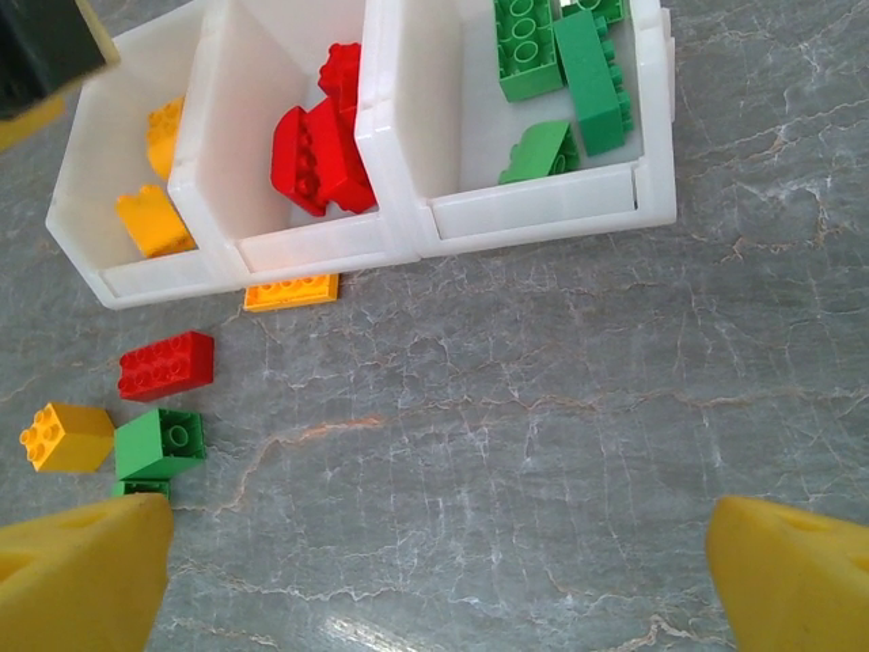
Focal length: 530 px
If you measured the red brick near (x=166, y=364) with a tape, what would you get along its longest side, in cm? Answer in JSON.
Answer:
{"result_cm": 6.7}
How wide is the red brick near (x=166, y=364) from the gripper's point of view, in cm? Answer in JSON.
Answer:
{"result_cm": 3.5}
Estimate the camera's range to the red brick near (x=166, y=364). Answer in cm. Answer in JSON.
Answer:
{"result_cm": 33.8}
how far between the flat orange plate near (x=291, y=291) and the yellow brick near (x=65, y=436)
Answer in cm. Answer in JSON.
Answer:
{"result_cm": 17.5}
